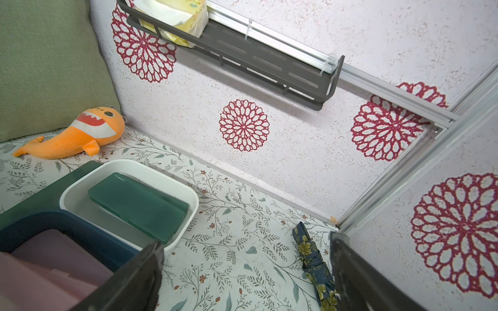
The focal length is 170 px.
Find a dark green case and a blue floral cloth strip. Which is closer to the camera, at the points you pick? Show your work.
Dark green case: at (137, 204), depth ≈ 38.6 cm
Blue floral cloth strip: at (312, 258), depth ≈ 43.6 cm
Depths: 38.6 < 43.6
Answer: dark green case
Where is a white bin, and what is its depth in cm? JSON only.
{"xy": [134, 165], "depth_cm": 46.1}
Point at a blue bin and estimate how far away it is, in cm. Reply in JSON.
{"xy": [81, 231], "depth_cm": 32.5}
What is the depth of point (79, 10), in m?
0.462
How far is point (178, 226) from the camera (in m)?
0.385
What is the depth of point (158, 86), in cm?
57.6
